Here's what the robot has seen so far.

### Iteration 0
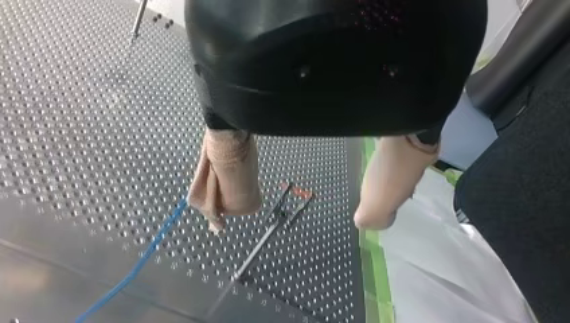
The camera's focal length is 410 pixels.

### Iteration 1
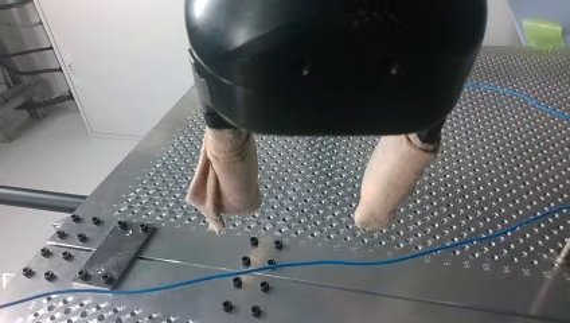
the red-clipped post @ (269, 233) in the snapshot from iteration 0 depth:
473 mm
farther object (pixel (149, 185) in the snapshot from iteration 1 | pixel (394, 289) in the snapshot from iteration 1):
pixel (149, 185) in the snapshot from iteration 1

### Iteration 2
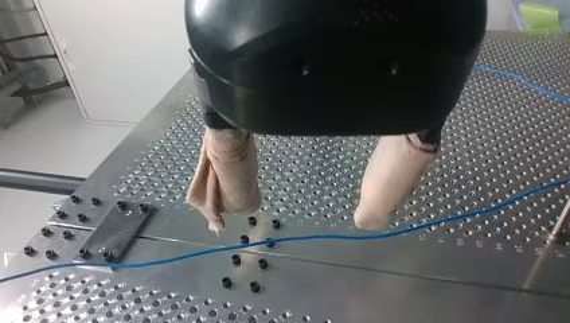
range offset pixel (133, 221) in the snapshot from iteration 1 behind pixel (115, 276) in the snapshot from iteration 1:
75 mm
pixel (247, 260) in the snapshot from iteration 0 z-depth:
501 mm
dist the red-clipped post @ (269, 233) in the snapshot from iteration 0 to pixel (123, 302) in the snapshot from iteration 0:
169 mm
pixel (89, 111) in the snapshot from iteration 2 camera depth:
1961 mm
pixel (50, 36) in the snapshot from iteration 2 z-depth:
1739 mm
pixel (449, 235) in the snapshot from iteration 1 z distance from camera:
476 mm
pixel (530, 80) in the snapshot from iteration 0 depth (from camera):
1340 mm
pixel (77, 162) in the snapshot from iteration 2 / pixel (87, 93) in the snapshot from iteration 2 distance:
356 mm
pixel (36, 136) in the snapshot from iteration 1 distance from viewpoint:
2034 mm
